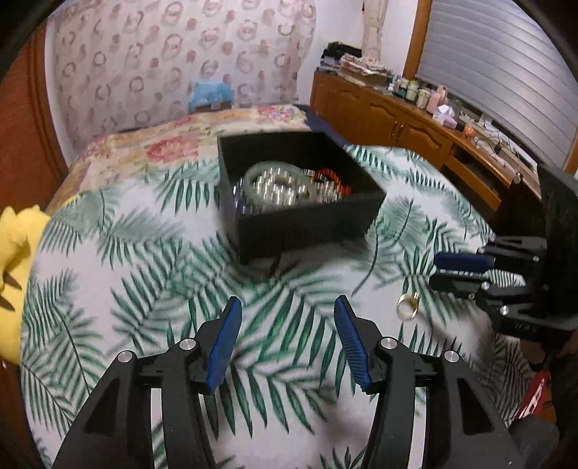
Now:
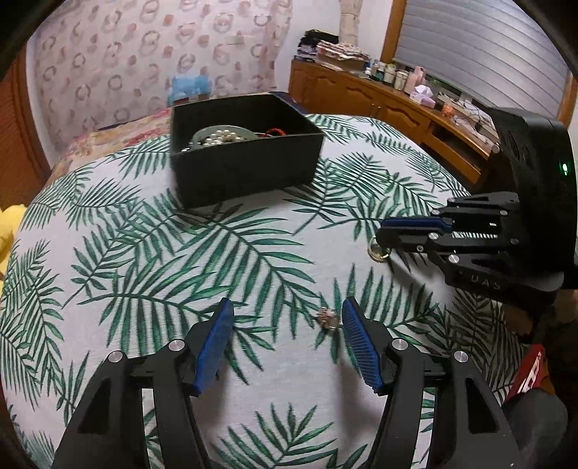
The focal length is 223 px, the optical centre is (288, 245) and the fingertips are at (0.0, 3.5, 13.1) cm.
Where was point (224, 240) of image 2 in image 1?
[287, 301]
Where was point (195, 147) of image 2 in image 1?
[252, 194]
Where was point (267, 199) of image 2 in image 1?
[324, 255]
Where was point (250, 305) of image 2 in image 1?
[316, 367]
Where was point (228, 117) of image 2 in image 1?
[277, 153]
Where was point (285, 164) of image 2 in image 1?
[346, 222]
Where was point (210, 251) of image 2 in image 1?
[274, 312]
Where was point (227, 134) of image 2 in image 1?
[278, 173]
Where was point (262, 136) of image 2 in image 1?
[315, 180]
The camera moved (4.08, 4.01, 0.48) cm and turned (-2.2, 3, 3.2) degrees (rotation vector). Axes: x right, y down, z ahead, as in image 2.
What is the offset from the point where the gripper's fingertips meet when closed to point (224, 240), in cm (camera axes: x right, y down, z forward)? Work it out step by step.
Match in image 1: (287, 301)
Lens distortion: small
Corrected for the turn = (287, 301) rotated by (2.2, -3, -3.2) degrees = (278, 292)
Shift in x = 278 - 224 = 54 px
Pixels from centre = 278 - 288 = -10 px
Depth = (focal length · move right - pixels from centre · move ahead) / shift = (223 · 4.08 - (-10) · 0.48) / 54 = (909.84 - (-4.8)) / 54 = 914.64 / 54 = 16.9 cm
Right of the camera ≈ -5.1 cm
Down from the camera ≈ -0.4 cm
Offset = (right, down, depth) - fingertips = (-5.1, -0.4, 16.9) - (0.0, 3.5, 13.1) = (-5.1, -3.9, 3.8) cm
If I closed now, would that point be between the fingertips? no
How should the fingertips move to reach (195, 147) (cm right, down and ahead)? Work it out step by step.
Match in image 1: (252, 194)
Lens distortion: too large to triangulate
Depth by eye ≈ 18.4 cm
Right of the camera ≈ -8.9 cm
Down from the camera ≈ -9.4 cm
Offset = (right, down, depth) - fingertips = (-8.9, -9.4, 18.4) - (0.0, 3.5, 13.1) = (-8.9, -12.9, 5.3) cm
If I closed now, would that point be between the fingertips? no
